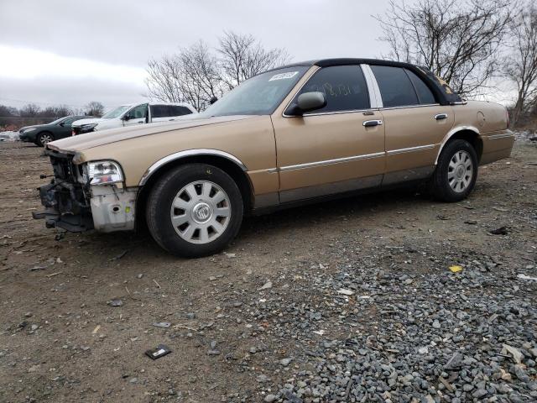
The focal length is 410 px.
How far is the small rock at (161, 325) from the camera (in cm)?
238.3
